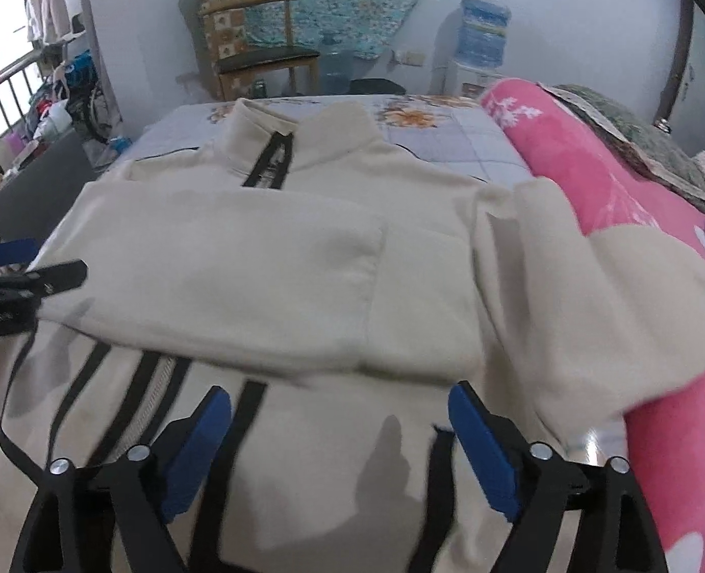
<question>Given point column 116, row 400 and point column 167, row 207, return the one farther from the camera.</question>
<answer>point column 167, row 207</answer>
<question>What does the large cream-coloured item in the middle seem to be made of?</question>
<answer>It seems to be made of soft fabric.</answer>
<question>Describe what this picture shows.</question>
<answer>A cream garment with black strips is spread out and partly folded on a bed, with gripper fingers with blue pads in the foreground and a chair and a water bottle in the background.</answer>
<question>So how far away from us is the wooden chair at column 259, row 55 in this picture?</question>
<answer>102 cm</answer>
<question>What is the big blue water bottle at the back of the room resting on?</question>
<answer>The blue water bottle is on top of a white stand that looks like a water dispenser.</answer>
